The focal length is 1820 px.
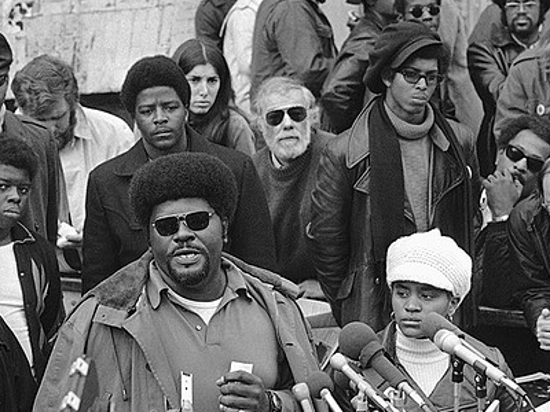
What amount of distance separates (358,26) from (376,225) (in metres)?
2.77

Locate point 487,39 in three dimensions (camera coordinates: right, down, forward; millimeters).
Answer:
(1244, -978, 10707)

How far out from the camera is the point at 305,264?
809 cm

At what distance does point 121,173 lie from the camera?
709 cm

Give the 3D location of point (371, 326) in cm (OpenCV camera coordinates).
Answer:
(41, 50, 762)

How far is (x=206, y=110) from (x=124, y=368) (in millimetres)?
3263

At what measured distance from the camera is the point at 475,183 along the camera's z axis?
25.9 ft

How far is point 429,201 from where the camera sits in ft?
25.3

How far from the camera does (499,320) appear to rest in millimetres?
8070

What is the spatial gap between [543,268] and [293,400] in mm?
2556

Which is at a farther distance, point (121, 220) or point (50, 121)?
point (50, 121)

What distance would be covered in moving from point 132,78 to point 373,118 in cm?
107

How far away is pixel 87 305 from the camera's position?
18.4 feet

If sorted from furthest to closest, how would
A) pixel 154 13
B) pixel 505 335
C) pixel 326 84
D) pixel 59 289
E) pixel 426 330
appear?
pixel 154 13
pixel 326 84
pixel 505 335
pixel 59 289
pixel 426 330

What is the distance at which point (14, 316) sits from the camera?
21.8 ft

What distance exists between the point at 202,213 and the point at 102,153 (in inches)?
130

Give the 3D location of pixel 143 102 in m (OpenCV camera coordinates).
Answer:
(-0.52, -0.41, 7.22)

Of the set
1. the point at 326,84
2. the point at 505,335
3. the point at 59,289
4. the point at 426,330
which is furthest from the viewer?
the point at 326,84

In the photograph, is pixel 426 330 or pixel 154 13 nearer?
pixel 426 330

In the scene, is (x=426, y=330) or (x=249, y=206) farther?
(x=249, y=206)

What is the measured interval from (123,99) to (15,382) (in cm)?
219

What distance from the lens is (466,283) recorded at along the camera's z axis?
614 cm

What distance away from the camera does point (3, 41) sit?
7.88 meters
